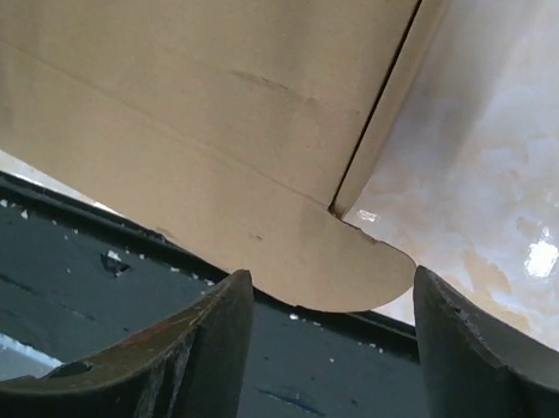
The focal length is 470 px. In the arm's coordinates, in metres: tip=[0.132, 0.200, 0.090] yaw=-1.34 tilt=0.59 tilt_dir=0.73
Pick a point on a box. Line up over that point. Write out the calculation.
Box: at (208, 77)
Going straight down, the gripper lands at: (357, 242)
Error right in the picture ~ -0.055 m
Error up in the picture ~ 0.057 m
Picture right, in the arm's axes = (cos(yaw), sin(yaw)) = (cos(-1.34), sin(-1.34)) = (0.229, -0.973)
Picture up, in the arm's axes = (-sin(yaw), cos(yaw)) = (0.973, 0.229)
Move = error right * picture right + error up * picture up = -0.055 * (0.229, -0.973) + 0.057 * (0.973, 0.229) = (0.043, 0.067) m
New position = tip + move = (0.132, 0.200) + (0.043, 0.067) = (0.175, 0.267) m
Length of the move = sqrt(0.043**2 + 0.067**2) = 0.080 m
Lined up to begin with (within 0.02 m)? 0.080 >= 0.02, so no
